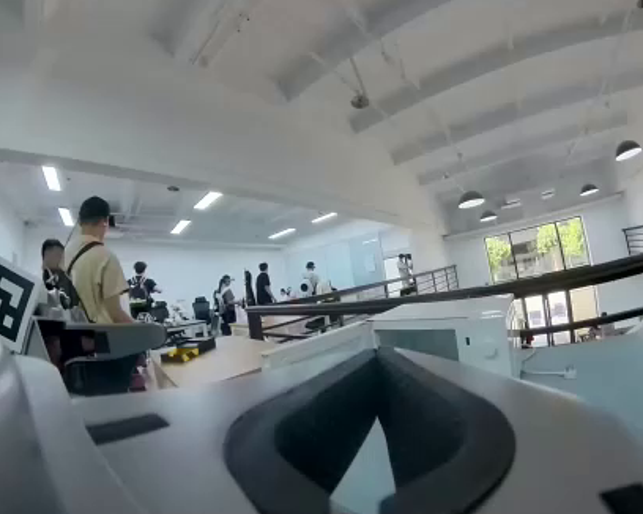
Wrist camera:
Input: the surface at (421, 283) further from lens than the surface at (323, 196)
A. Yes
B. No
Output: A
Input: What's the depth to the surface at (276, 90)?
A. 2.73 meters
B. 5.96 meters
Output: A
Input: Farther one, the surface at (453, 191) or the surface at (175, 114)?
A. the surface at (175, 114)
B. the surface at (453, 191)
Output: B
Input: Estimate how far from the lens the surface at (191, 119) is.
A. 1.21 meters
B. 2.12 meters
Output: B
Input: Is the surface at (186, 368) more than 1.1 meters from where the picture was taken?
A. No
B. Yes
Output: B
